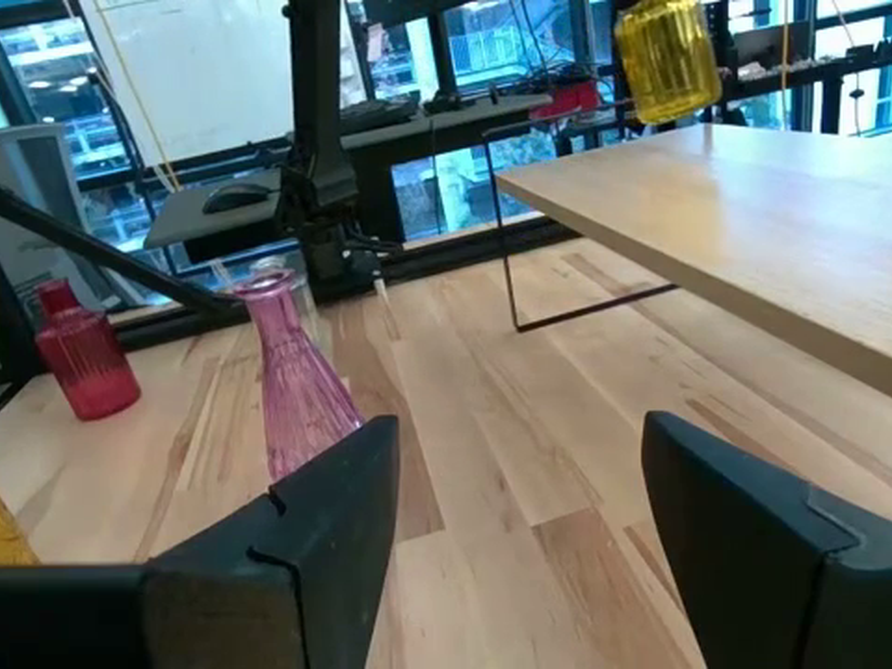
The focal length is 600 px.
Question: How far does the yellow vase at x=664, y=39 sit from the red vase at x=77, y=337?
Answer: 540 mm

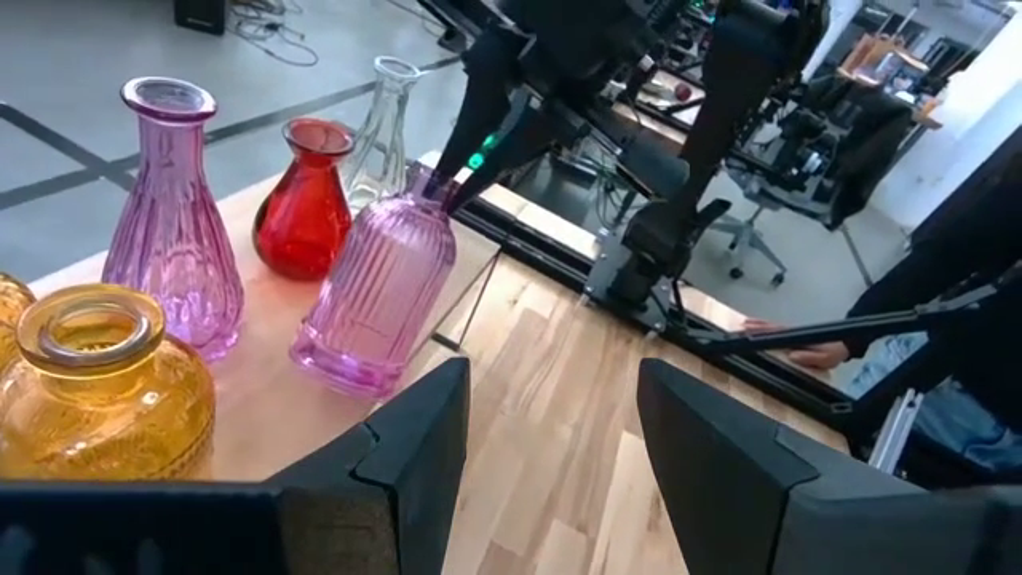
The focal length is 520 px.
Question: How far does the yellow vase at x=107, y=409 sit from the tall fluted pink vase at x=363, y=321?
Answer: 131 mm

